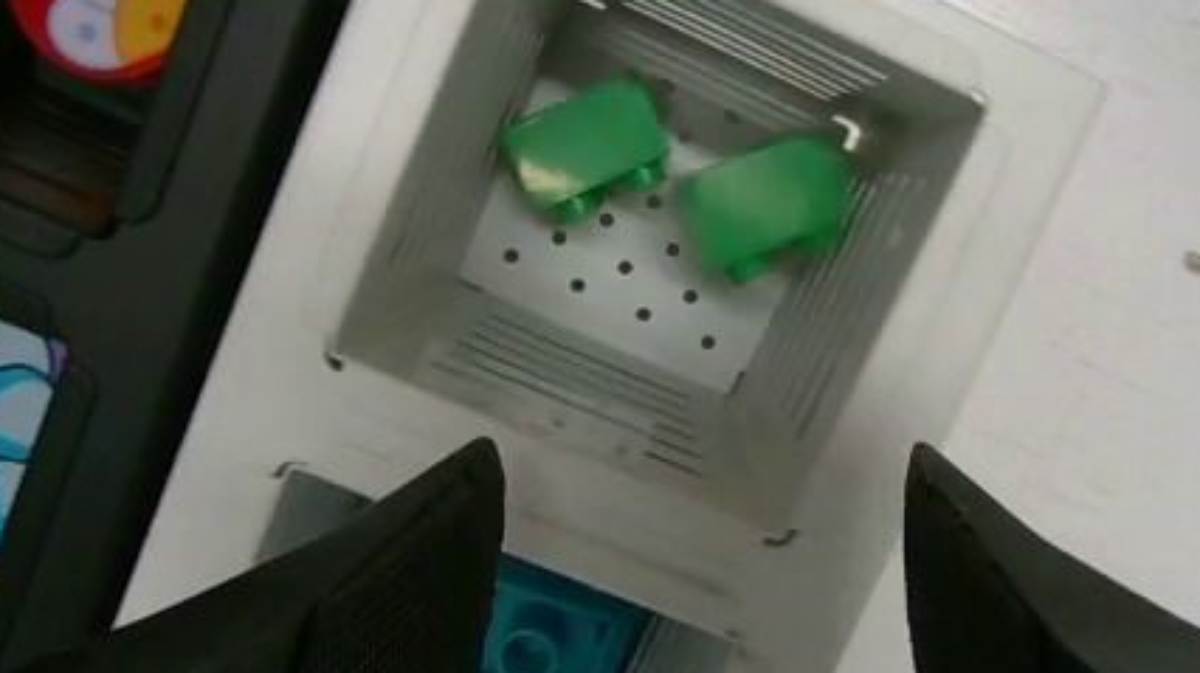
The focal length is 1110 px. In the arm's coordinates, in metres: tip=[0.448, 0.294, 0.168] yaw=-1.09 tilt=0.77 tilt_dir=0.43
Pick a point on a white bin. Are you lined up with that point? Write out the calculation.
White bin: at (756, 508)
Going straight down, the gripper lands at: (694, 350)
Offset right in the picture ≈ 0.010 m
Offset up in the picture ≈ -0.014 m
Picture right, in the arm's axes = (cos(yaw), sin(yaw)) = (cos(-1.09), sin(-1.09)) = (0.462, -0.887)
Picture up, in the arm's axes = (-sin(yaw), cos(yaw)) = (0.887, 0.462)
Move = offset right × picture right + offset up × picture up = 0.010 × (0.462, -0.887) + (-0.014) × (0.887, 0.462) = (-0.008, -0.015) m
Target = tip + move = (0.448, 0.294) + (-0.008, -0.015) = (0.440, 0.279) m
Length of the move = √((-0.008)² + (-0.015)²) = 0.017 m
Lined up (within 0.02 m)? 0.017 < 0.02, so yes
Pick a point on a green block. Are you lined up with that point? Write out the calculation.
Green block: at (776, 198)
Going straight down, the gripper lands at: (694, 350)
Offset right in the picture ≈ 0.019 m
Offset up in the picture ≈ 0.038 m
Picture right, in the arm's axes = (cos(yaw), sin(yaw)) = (cos(-1.09), sin(-1.09)) = (0.462, -0.887)
Picture up, in the arm's axes = (-sin(yaw), cos(yaw)) = (0.887, 0.462)
Move = offset right × picture right + offset up × picture up = 0.019 × (0.462, -0.887) + 0.038 × (0.887, 0.462) = (0.042, 0.001) m
Target = tip + move = (0.448, 0.294) + (0.042, 0.001) = (0.490, 0.295) m
Length of the move = √(0.042² + 0.001²) = 0.042 m
Lined up (within 0.02 m)? 0.042 ≥ 0.02, so no
